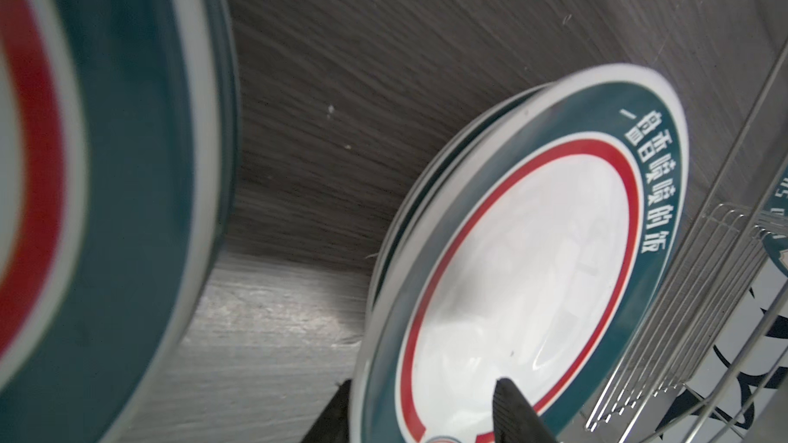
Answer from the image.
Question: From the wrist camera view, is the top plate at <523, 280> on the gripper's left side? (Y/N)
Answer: N

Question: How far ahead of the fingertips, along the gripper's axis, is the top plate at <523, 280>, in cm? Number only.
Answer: 5.2

